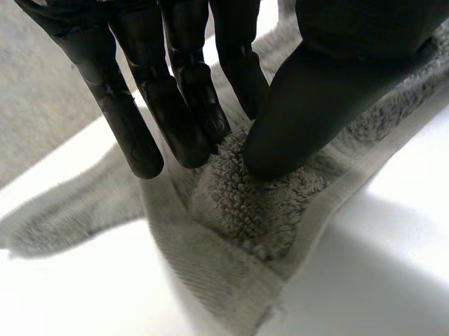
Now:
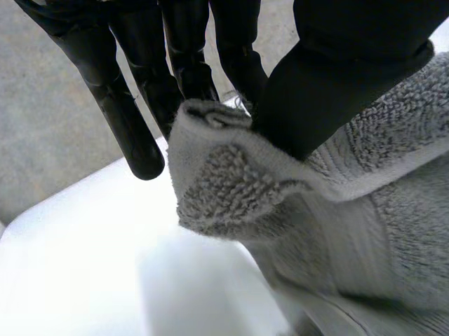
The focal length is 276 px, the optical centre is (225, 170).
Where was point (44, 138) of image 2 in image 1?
out of view
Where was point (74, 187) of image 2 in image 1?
[19, 178]
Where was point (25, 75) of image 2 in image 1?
out of view
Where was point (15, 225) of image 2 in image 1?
out of view
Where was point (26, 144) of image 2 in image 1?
out of view
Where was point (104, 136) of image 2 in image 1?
[44, 116]
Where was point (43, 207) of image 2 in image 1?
out of view
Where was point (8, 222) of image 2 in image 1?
out of view
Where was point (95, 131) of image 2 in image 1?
[31, 112]
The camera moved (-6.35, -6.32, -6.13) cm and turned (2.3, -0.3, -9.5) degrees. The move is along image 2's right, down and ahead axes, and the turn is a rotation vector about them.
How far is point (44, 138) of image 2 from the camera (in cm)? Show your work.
Match in image 1: out of view, so can't triangulate
Depth by eye ≈ 53.9 cm
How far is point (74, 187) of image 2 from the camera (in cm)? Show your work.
Match in image 1: (19, 178)
Lens distortion: small
Without the rotation = (19, 178) rotated by (-2.3, 0.3, 9.5) degrees = (22, 155)
Disparity in x = 22 − 74 = -52 px
Pixels from centre = 22 − 225 = -203 px
Depth = (focal length × move right − pixels from centre × move ahead) ÷ disparity = (276 × (-6.35) − (-203) × (-6.13)) ÷ (-52) = (-1752.6 − 1244.39) ÷ (-52) = -2996.99 ÷ (-52) = 57.6 cm
